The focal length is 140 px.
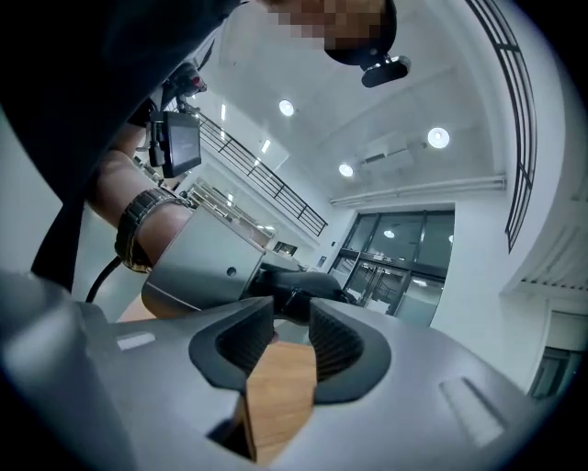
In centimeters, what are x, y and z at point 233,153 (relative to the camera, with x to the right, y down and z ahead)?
(-206.8, -281.5, 442.1)

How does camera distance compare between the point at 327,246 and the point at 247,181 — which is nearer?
the point at 247,181

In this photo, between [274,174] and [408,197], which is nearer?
[408,197]

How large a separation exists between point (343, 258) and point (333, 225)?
154.2 cm

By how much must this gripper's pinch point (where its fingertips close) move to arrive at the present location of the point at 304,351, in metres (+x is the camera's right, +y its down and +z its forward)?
(0.086, 0.655, 0.554)

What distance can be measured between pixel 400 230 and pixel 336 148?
3506 mm

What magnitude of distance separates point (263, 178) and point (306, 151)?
210.7 cm

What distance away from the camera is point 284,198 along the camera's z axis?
5.186 meters

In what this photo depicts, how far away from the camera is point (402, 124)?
2.558 meters

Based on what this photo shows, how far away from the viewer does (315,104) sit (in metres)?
3.502

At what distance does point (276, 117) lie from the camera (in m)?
4.286

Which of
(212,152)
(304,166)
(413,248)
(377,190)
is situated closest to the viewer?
(413,248)

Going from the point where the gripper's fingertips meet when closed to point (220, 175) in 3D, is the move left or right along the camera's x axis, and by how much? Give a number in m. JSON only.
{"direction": "left", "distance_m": 2.283}

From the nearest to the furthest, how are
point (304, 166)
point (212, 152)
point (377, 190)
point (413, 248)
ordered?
point (413, 248) → point (212, 152) → point (377, 190) → point (304, 166)

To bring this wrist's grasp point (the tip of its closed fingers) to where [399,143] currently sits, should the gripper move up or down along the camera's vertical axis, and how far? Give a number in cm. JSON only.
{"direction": "up", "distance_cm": 240.4}

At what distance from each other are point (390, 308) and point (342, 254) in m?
2.469

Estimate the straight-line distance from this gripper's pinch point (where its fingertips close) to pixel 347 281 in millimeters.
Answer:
4470

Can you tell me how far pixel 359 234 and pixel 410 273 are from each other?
93.43 inches

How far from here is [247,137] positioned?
197.91 inches

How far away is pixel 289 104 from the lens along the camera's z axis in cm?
323.1

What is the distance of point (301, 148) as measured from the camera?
5125mm

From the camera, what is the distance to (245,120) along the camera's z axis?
451.7 cm

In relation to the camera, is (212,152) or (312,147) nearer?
(212,152)

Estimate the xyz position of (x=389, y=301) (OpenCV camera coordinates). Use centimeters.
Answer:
(232.8, 166.8, 269.0)

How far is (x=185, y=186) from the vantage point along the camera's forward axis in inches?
137.13

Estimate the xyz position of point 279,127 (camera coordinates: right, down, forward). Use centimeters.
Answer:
(-43.8, -400.5, 462.3)

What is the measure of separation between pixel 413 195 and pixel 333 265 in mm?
3467
